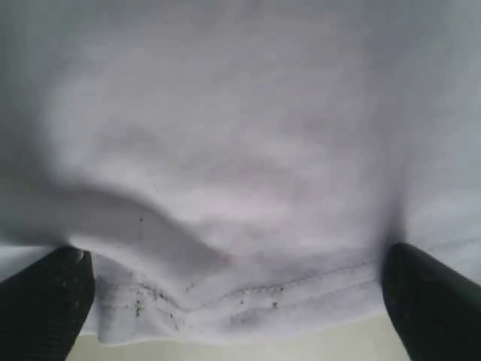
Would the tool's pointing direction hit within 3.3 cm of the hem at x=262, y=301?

yes

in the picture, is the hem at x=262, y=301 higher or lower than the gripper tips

lower

